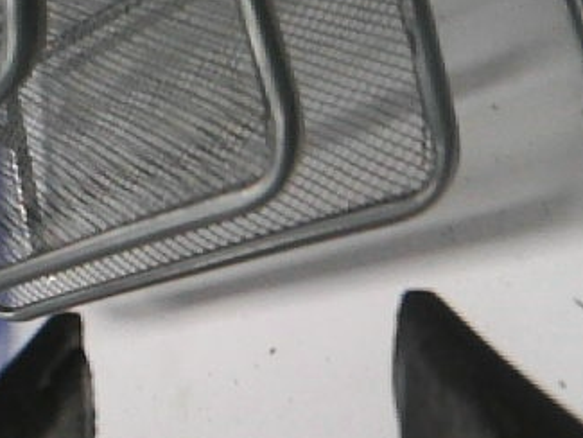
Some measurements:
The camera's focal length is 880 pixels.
how far apart point (408, 245) and point (377, 435)
[centimeters]
6.0cm
Point (108, 345) closer than point (408, 245)? True or false?
false
How far back from the lens is point (522, 17)? [centimeters]
25.8cm
Quick one: depth of point (4, 60)? [centimeters]
13.9cm
